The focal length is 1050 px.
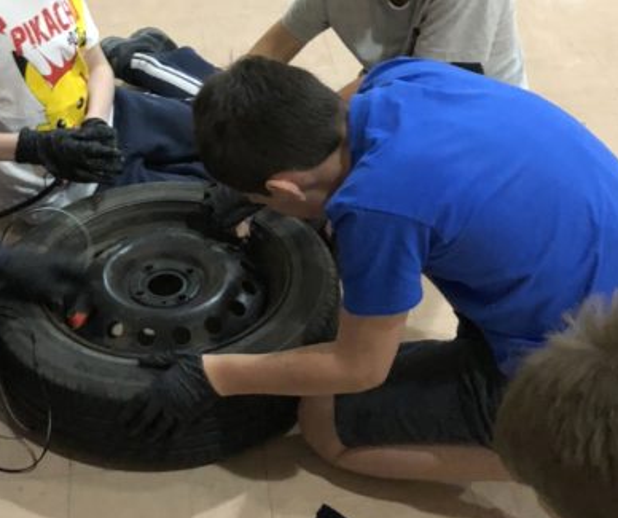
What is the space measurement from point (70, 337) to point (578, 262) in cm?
105

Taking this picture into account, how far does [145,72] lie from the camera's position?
3.02m

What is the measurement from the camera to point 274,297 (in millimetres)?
2370

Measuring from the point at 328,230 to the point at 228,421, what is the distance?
2.16 feet

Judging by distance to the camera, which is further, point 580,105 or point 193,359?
point 580,105

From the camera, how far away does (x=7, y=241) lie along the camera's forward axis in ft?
8.82

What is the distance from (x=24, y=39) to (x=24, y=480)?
3.27ft

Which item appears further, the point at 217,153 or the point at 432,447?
the point at 432,447

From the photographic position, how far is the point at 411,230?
170 cm

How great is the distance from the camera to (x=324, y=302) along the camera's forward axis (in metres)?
2.25

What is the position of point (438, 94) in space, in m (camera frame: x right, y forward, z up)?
(0.22, 1.79, 0.28)

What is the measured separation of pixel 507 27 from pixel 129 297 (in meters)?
1.09

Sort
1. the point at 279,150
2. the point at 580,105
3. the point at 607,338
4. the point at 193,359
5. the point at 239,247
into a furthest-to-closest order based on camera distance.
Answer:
the point at 580,105
the point at 239,247
the point at 193,359
the point at 279,150
the point at 607,338

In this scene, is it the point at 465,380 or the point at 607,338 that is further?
the point at 465,380

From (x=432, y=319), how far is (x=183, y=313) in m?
0.64

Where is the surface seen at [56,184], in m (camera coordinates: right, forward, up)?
(-0.64, 2.63, 0.19)

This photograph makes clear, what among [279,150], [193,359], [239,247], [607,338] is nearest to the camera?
[607,338]

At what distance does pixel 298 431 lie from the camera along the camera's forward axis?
2273 mm

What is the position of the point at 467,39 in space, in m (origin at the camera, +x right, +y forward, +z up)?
(0.36, 2.40, 0.50)

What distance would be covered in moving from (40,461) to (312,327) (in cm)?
65

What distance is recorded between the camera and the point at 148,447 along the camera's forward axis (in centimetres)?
212

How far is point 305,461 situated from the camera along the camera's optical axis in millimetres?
2217

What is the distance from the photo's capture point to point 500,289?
1.87 meters
